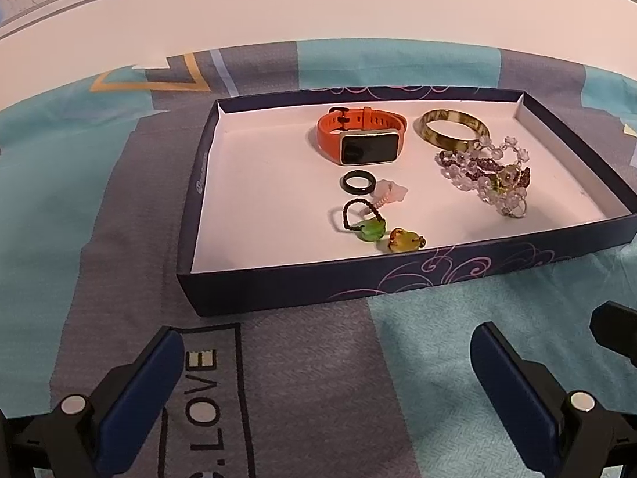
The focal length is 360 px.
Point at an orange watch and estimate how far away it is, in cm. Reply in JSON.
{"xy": [350, 136], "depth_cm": 23.7}
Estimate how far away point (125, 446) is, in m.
0.06
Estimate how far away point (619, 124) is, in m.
0.35
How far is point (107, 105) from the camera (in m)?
0.34
